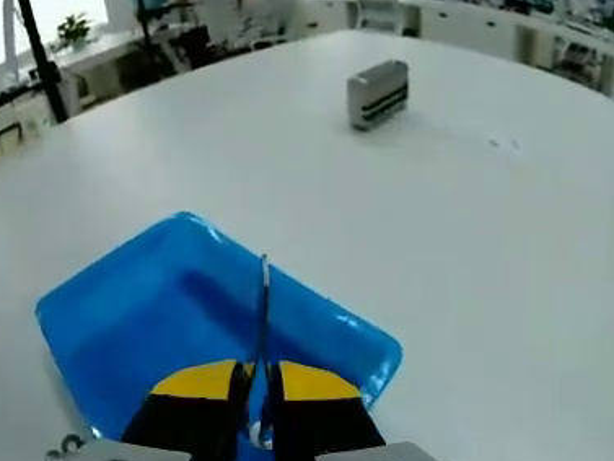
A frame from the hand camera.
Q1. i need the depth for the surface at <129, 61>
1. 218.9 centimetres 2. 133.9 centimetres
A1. 1

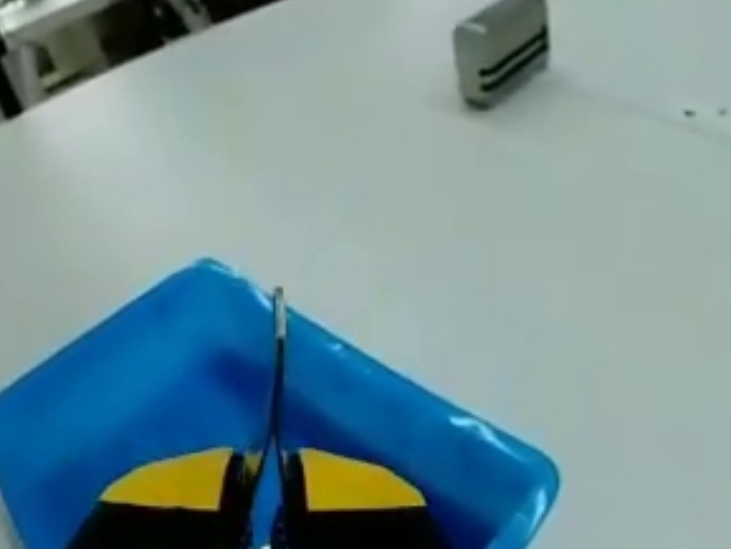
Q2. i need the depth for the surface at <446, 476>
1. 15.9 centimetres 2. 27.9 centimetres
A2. 1

